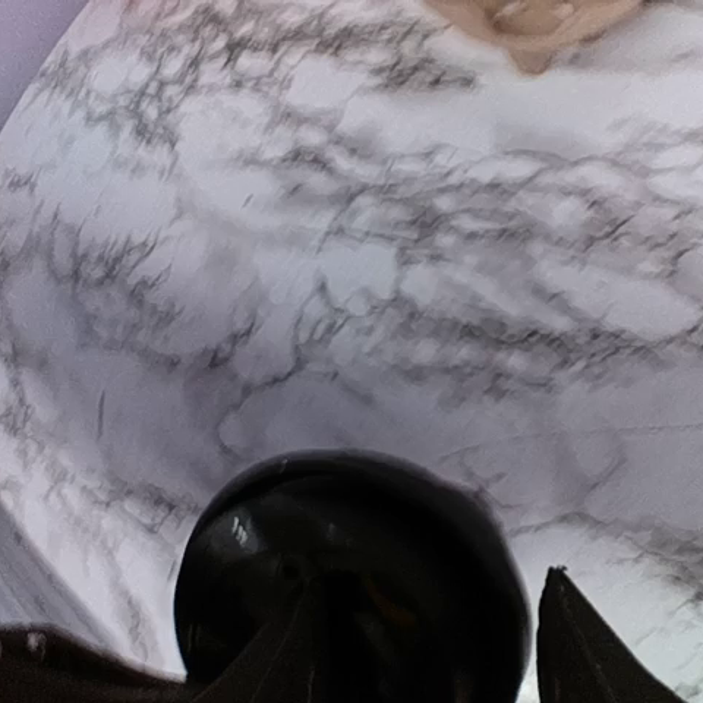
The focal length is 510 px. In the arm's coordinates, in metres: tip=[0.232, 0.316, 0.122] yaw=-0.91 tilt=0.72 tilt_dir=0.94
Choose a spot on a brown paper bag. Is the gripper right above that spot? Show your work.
Brown paper bag: pixel (576, 21)
Spot straight below the gripper: (431, 603)
Gap right in the picture ≈ 0.058 m
Gap up in the picture ≈ 0.221 m
Picture right, in the arm's axes = (cos(yaw), sin(yaw)) = (cos(-0.91), sin(-0.91)) = (0.614, -0.790)
Picture up, in the arm's axes = (-sin(yaw), cos(yaw)) = (0.790, 0.614)
Move = gap right × picture right + gap up × picture up = 0.058 × (0.614, -0.790) + 0.221 × (0.790, 0.614) = (0.210, 0.090) m
Goal = tip + move = (0.232, 0.316) + (0.210, 0.090) = (0.442, 0.406) m
Length of the move = √(0.210² + 0.090²) = 0.228 m
Lined up (within 0.02 m)? 0.228 ≥ 0.02, so no
